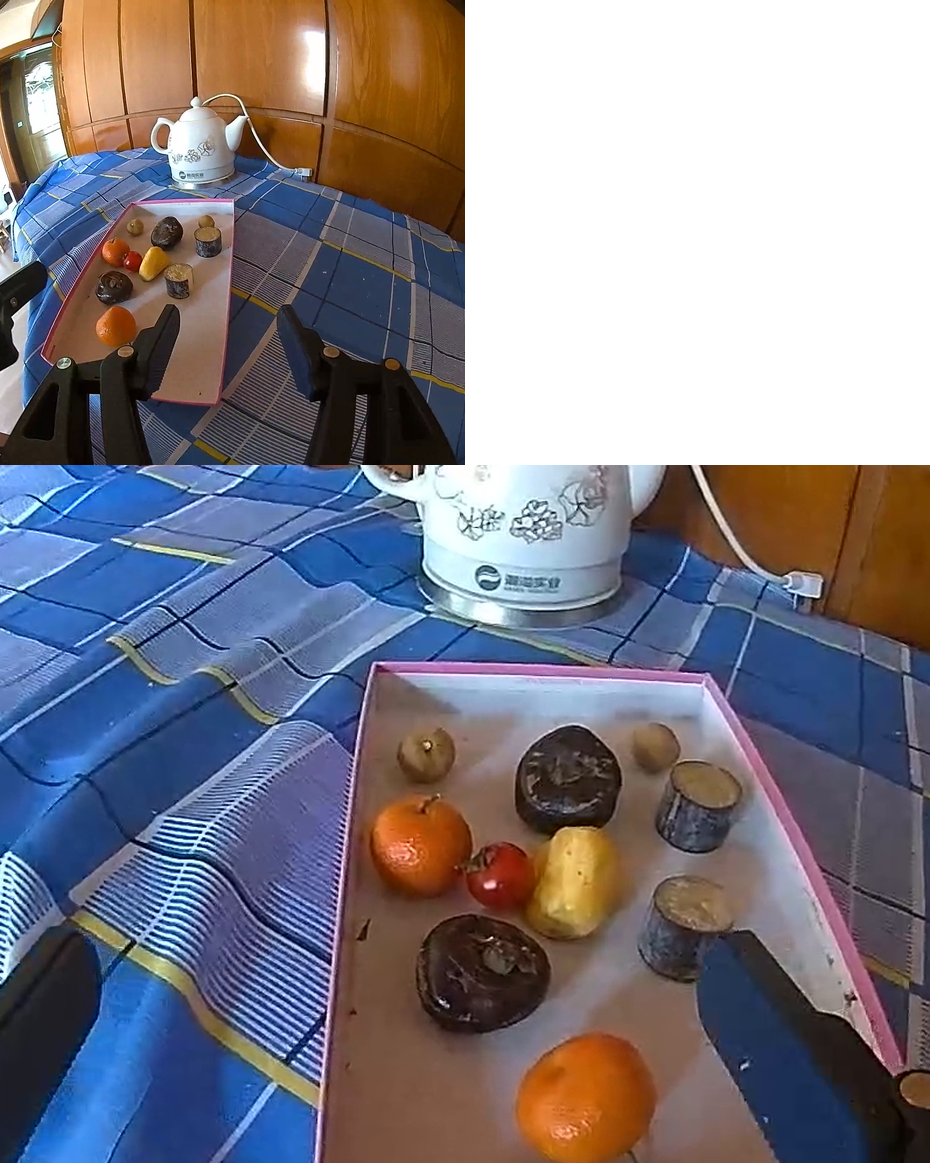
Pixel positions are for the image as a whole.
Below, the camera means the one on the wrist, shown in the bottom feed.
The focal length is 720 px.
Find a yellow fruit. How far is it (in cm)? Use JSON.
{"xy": [577, 884], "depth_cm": 25.2}
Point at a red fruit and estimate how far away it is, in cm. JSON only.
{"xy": [499, 872], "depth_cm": 26.4}
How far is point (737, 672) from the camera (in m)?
0.427
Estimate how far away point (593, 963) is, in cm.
25.1
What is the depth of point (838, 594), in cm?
53.8
